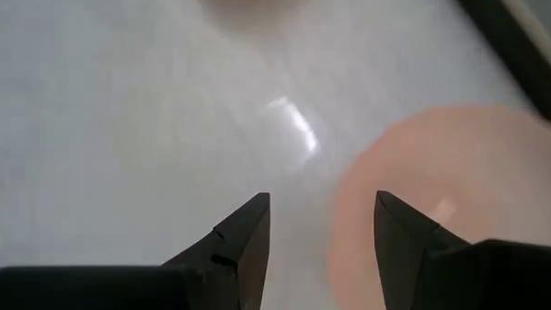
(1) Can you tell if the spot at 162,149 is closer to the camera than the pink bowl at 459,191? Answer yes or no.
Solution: No
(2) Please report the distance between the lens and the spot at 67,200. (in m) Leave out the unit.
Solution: 0.253
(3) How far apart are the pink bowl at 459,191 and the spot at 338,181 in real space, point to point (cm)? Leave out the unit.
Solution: 8.7
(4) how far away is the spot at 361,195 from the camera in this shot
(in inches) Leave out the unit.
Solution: 8.8
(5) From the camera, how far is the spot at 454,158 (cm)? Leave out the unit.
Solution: 22.0
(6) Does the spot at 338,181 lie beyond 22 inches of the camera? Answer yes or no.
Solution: No
